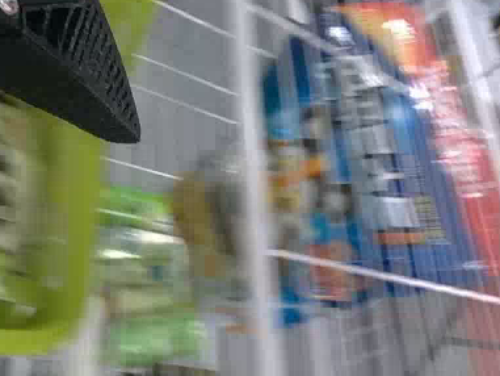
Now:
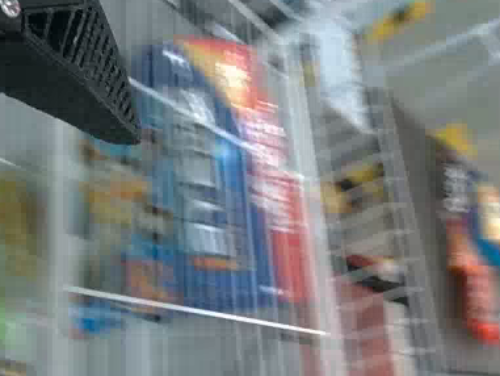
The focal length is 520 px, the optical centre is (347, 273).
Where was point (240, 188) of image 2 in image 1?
[422, 154]
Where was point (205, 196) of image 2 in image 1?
[385, 165]
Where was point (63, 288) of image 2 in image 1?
[266, 250]
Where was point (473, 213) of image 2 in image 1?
out of view
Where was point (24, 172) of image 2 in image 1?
[204, 175]
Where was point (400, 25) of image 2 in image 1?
out of view
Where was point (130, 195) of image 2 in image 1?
[308, 176]
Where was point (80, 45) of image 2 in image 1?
on the gripper
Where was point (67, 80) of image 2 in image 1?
on the gripper
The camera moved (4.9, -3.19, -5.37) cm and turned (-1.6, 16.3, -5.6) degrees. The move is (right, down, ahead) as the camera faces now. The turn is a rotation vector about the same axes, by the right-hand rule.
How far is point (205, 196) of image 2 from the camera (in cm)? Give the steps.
Same point in image 1: (385, 165)
Lens distortion: small
Corrected for the turn = (385, 165) rotated by (1.6, -16.3, 5.6) degrees = (247, 145)
Parallax in y = 145 - 196 = -51 px
Pixels from centre = 145 - 273 = -128 px
Depth = (focal length * move down - pixels from centre * move ahead) / parallax = (520 * (-3.19) - (-128) * (-5.37)) / (-51) = (-1658.8 - 687.36) / (-51) = -2346.16 / (-51) = 46.0 cm
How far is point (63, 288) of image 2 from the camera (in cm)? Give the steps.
Same point in image 1: (266, 250)
Lens distortion: small
Corrected for the turn = (266, 250) rotated by (1.6, -16.3, 5.6) degrees = (107, 216)
Parallax in y = 216 - 288 = -72 px
Pixels from centre = 216 - 273 = -57 px
Depth = (focal length * move down - pixels from centre * move ahead) / parallax = (520 * (-3.19) - (-57) * (-5.37)) / (-72) = (-1658.8 - 306.09) / (-72) = -1964.89 / (-72) = 27.3 cm
